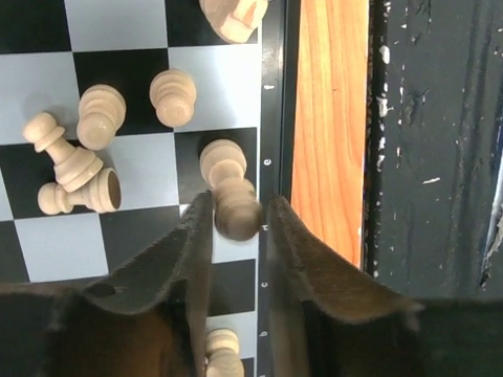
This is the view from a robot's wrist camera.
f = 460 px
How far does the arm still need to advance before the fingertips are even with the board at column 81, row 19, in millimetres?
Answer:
Something like 45 millimetres.
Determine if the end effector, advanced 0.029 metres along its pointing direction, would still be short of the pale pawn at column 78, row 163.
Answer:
No
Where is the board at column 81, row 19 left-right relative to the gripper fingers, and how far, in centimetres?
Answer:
Probably 5.2 centimetres left.
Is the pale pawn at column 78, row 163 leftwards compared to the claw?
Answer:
Yes
